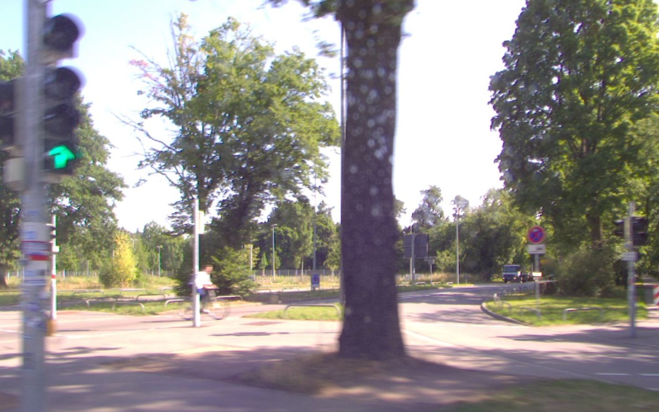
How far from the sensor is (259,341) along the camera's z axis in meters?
11.2

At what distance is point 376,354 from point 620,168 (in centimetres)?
2908

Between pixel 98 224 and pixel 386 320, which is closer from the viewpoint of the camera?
pixel 386 320

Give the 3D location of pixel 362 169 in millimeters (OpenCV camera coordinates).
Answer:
(470, -495, 7885)

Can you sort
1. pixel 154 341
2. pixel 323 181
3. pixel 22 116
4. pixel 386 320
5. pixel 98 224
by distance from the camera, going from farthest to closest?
pixel 98 224 > pixel 323 181 > pixel 154 341 > pixel 386 320 > pixel 22 116

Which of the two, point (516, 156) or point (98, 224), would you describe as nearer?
point (516, 156)

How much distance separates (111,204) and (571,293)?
137 feet

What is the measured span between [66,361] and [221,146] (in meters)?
18.1

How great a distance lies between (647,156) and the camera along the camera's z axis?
101ft

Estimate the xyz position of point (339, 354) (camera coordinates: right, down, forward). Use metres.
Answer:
(0.14, 2.04, 7.64)

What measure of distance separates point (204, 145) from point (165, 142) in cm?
318

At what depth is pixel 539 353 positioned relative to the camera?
10.7 m

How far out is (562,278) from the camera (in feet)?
103

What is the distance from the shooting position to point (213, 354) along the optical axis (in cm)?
940

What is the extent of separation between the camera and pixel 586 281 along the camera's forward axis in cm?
3048

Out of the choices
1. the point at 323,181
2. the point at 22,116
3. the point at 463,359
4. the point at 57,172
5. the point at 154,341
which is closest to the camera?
the point at 57,172

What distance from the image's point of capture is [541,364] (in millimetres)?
8996

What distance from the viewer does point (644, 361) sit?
1000 centimetres

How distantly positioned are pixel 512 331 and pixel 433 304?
11.7 m

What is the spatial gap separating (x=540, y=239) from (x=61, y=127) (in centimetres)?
1771

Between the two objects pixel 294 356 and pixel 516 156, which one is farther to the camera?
pixel 516 156

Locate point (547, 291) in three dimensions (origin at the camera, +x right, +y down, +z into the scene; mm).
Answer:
(14200, 5349, 35258)

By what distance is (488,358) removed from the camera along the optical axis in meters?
9.61
